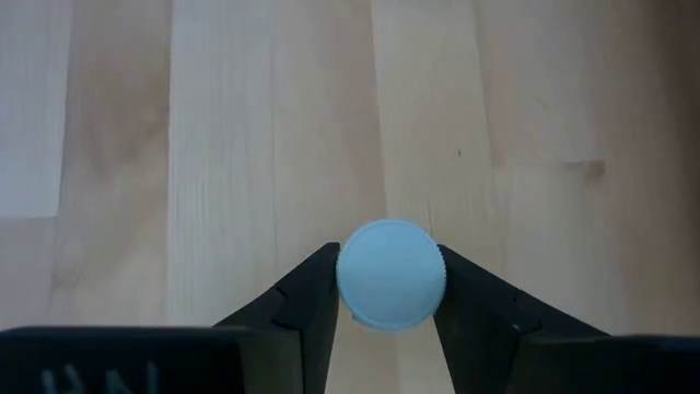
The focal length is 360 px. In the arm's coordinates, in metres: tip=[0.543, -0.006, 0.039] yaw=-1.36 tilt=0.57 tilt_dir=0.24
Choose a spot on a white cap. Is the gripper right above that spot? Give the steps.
White cap: pixel (391, 273)
Going straight down, the gripper lands at: (385, 262)
Offset right in the image ≈ 0.000 m
Offset up in the image ≈ -0.004 m
Image right, in the arm's axes = (cos(yaw), sin(yaw)) = (cos(-1.36), sin(-1.36)) = (0.209, -0.978)
Image up, in the arm's axes = (-sin(yaw), cos(yaw)) = (0.978, 0.209)
Move = offset right × image right + offset up × image up = 0.000 × (0.209, -0.978) + (-0.004) × (0.978, 0.209) = (-0.004, -0.001) m
New position = tip + move = (0.543, -0.006) + (-0.004, -0.001) = (0.539, -0.007) m
Distance to move = √((-0.004)² + (-0.001)²) = 0.004 m
Lined up (within 0.02 m)? 0.004 < 0.02, so yes
